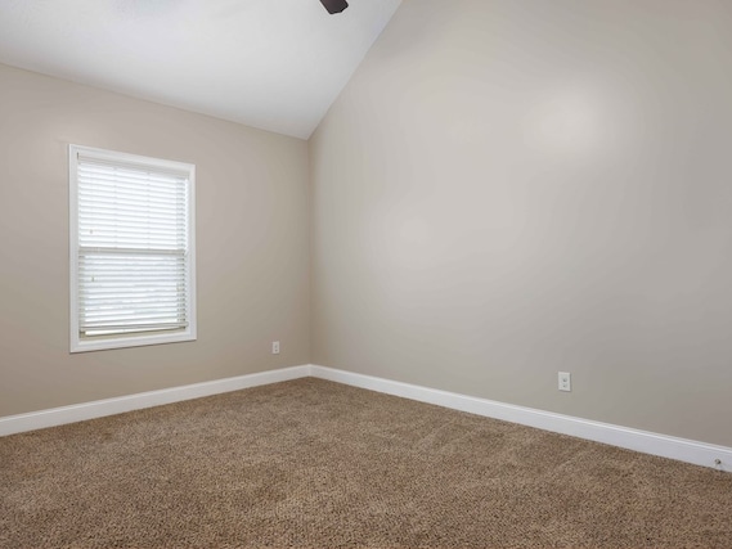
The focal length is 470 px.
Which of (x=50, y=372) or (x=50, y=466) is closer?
(x=50, y=466)

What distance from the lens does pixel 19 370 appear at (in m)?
3.15

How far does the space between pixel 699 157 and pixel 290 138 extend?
11.2 feet

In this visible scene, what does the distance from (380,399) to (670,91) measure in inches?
112

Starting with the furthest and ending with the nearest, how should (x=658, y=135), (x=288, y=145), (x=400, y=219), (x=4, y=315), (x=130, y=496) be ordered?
(x=288, y=145), (x=400, y=219), (x=4, y=315), (x=658, y=135), (x=130, y=496)

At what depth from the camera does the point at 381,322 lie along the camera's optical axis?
410 centimetres

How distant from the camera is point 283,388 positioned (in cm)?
426

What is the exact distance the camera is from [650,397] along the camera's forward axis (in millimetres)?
2630

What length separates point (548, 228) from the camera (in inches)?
119

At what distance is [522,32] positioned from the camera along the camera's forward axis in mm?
3134

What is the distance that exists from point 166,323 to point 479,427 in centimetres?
258

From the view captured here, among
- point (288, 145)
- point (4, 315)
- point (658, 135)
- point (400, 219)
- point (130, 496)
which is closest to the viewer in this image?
point (130, 496)

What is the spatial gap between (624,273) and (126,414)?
351cm

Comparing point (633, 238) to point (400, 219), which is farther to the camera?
point (400, 219)

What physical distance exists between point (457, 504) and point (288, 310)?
2916 mm

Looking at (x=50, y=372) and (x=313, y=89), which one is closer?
(x=50, y=372)

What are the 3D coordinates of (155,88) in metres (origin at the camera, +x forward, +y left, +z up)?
(3.64, 1.62, 1.43)

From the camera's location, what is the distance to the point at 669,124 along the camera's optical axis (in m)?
2.53

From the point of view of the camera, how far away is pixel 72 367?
133 inches

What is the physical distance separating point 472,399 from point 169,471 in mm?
2051

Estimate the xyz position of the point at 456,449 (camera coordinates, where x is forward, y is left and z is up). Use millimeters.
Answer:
(2723, -519, -1008)

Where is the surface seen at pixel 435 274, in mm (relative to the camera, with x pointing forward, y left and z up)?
(3670, -539, 0)

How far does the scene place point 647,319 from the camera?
2.63 metres
